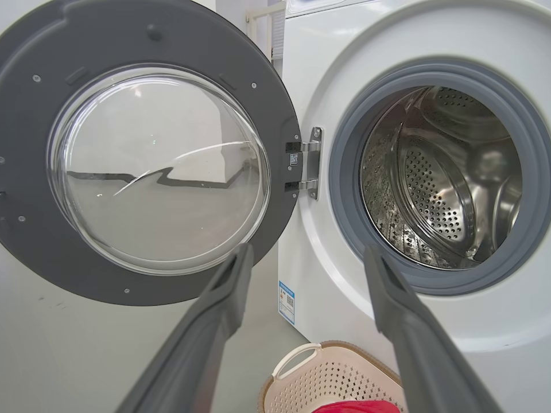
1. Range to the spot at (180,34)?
16.0 inches
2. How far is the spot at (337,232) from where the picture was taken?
22.4 inches
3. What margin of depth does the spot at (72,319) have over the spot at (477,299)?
17.9 inches
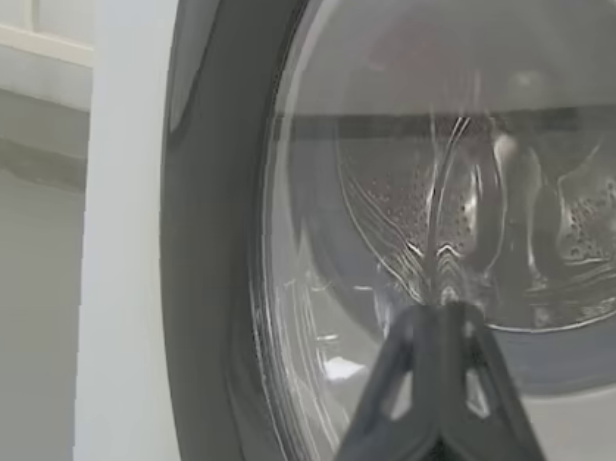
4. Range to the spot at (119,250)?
22.0 inches
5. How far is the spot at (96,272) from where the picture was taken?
22.5 inches
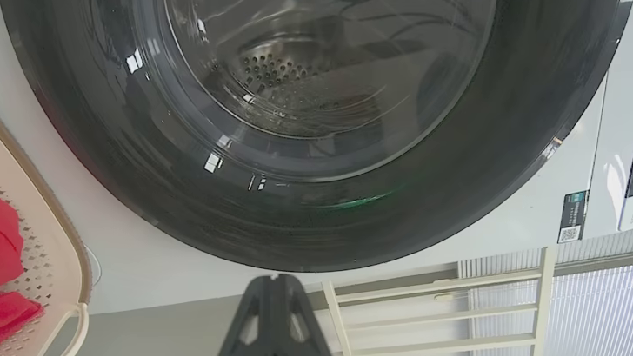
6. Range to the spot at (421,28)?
17.2 inches
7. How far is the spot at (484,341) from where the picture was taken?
69.8 inches
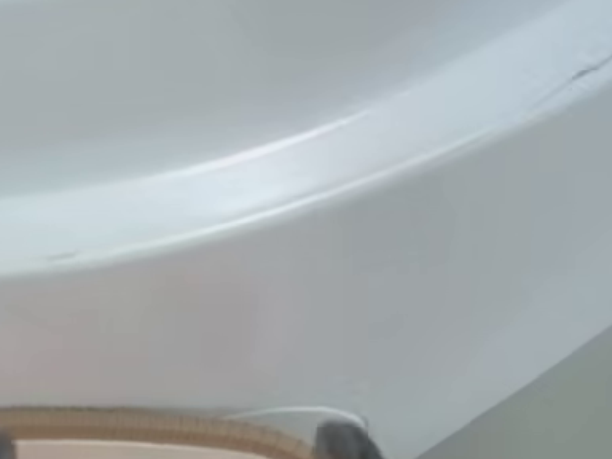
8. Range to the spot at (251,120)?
8.9 inches
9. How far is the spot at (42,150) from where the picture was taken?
8.4 inches
